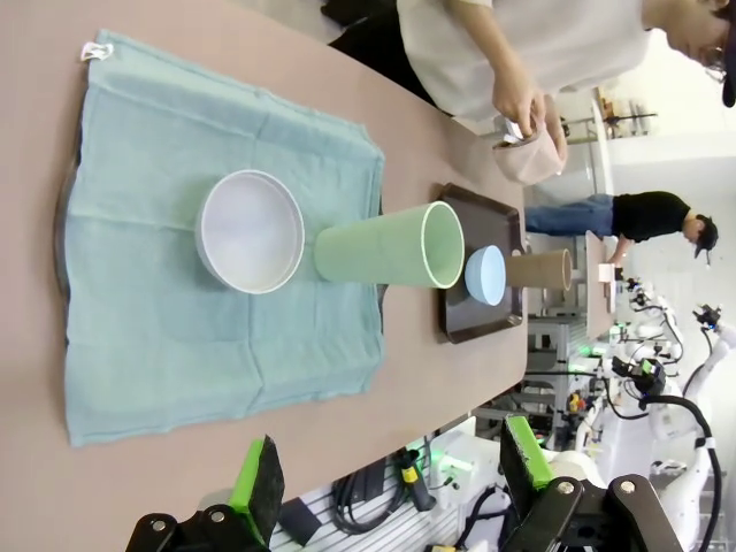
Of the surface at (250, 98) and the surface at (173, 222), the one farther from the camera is the surface at (250, 98).
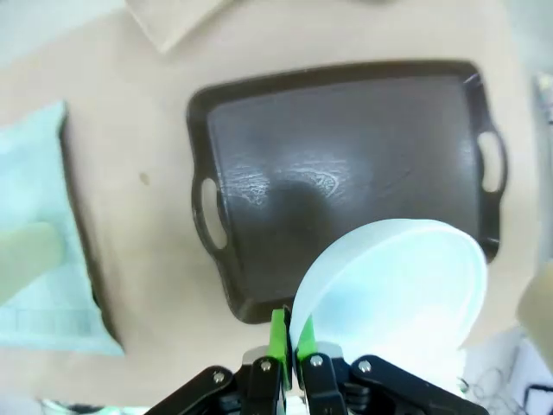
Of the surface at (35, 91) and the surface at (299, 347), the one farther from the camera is the surface at (35, 91).
